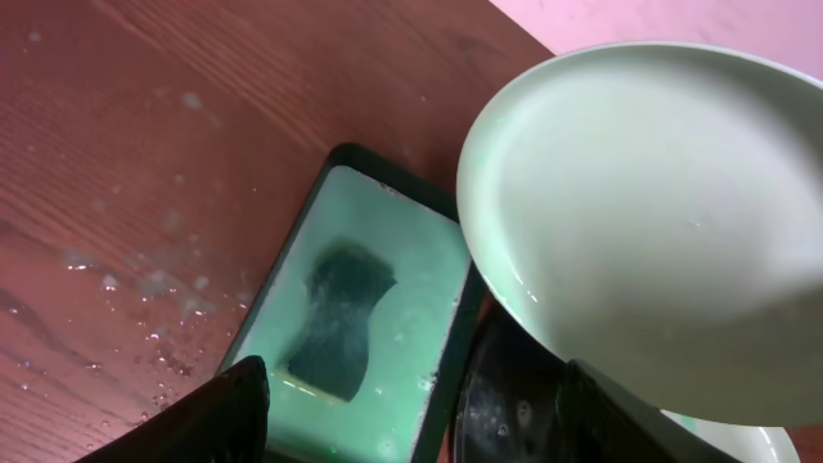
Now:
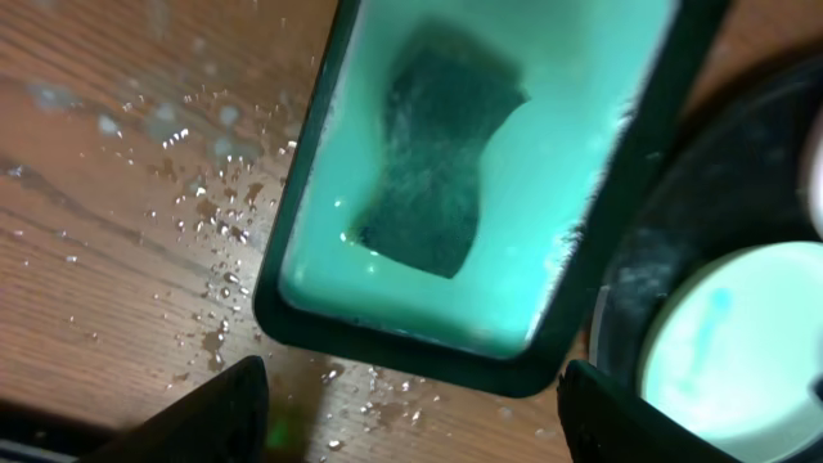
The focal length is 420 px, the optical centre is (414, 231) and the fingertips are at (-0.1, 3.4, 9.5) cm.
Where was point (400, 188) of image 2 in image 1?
[316, 334]
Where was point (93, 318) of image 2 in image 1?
[15, 447]
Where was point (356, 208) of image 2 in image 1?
[284, 349]
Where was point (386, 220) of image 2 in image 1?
[305, 354]
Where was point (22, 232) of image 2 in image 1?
out of view
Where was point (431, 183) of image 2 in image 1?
[338, 329]
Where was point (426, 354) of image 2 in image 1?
out of view
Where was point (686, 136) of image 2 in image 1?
[485, 325]
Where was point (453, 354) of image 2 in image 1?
out of view
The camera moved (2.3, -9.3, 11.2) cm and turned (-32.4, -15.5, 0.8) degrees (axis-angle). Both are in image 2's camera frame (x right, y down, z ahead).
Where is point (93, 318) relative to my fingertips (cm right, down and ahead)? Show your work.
In image 1: (15, 447)
Lens distortion: small
Without the rotation = (15, 447) rotated by (32.4, 15.5, -0.8) degrees = (217, 182)
Shift in y = 182 - 318 = -136 px
Pixels from centre = 182 - 231 = -49 px
Depth = (focal length * move down - pixels from centre * move ahead) / shift = (420 * (-9.3) - (-49) * 11.2) / (-136) = (-3906 - (-548.8)) / (-136) = -3357.2 / (-136) = 24.7 cm
Right of the camera ~ -19.2 cm
Down from the camera ~ 5.2 cm
Offset = (right, down, depth) - fingertips = (-19.2, 5.2, 24.7) - (-0.1, 3.4, 9.5) = (-19.1, 1.8, 15.2) cm
Is that point where the fingertips would close? no
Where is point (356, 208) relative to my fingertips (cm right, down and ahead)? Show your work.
In image 1: (284, 349)
Lens distortion: small
Without the rotation = (284, 349) rotated by (32.4, 15.5, -0.8) degrees = (404, 105)
Shift in y = 105 - 208 = -103 px
Pixels from centre = 105 - 231 = -126 px
Depth = (focal length * move down - pixels from centre * move ahead) / shift = (420 * (-9.3) - (-126) * 11.2) / (-103) = (-3906 - (-1411.2)) / (-103) = -2494.8 / (-103) = 24.2 cm
Right of the camera = (x - centre x) * depth / focal length = (356 - 414) * 24.2 / 420 = -3.3 cm
Down from the camera = (y - centre y) * depth / focal length = (208 - 231) * 24.2 / 420 = -1.3 cm
Offset = (right, down, depth) - fingertips = (-3.3, -1.3, 24.2) - (-0.1, 3.4, 9.5) = (-3.2, -4.7, 14.7) cm
Is that point where the fingertips would close? no
